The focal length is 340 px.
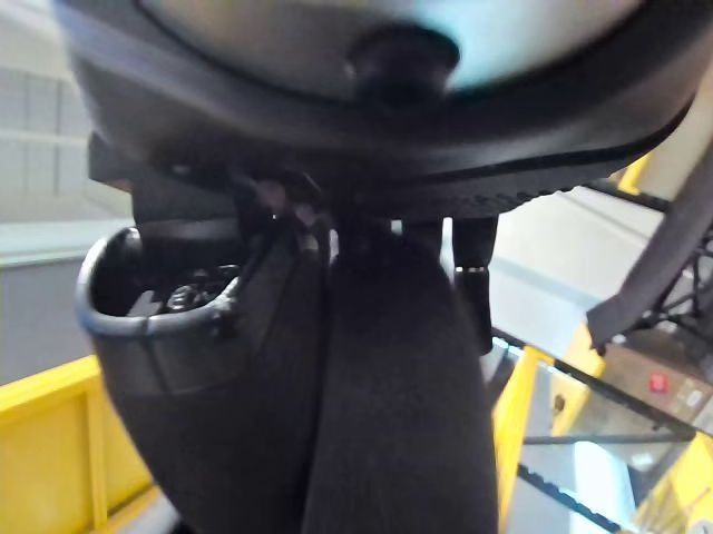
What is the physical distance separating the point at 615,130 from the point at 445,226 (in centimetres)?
7.5

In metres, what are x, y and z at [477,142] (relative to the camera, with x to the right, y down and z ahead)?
(0.022, -0.025, 0.065)

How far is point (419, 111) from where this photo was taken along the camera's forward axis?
0.063 m

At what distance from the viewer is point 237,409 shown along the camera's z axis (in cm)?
6.4

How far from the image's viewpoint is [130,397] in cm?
6.3

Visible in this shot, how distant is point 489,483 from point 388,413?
0.023 metres

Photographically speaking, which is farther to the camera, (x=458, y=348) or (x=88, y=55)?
(x=458, y=348)

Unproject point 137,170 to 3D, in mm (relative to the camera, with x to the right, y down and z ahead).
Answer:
(-50, -22, 74)

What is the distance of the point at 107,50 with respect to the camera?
0.052 m

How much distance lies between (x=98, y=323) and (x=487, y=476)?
3.11 inches

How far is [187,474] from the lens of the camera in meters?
0.068

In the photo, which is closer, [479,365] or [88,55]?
[88,55]

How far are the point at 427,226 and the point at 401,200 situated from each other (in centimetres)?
3.7

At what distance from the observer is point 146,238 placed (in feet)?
0.250

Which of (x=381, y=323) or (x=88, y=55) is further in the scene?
(x=381, y=323)

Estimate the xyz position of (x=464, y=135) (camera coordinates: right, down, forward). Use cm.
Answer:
(1.9, -2.6, 6.5)

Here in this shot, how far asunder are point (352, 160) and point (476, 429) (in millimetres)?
61

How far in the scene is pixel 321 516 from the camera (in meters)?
0.063

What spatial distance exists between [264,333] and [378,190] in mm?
41

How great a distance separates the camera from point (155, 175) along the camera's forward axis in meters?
0.074

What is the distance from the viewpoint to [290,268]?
0.074 meters
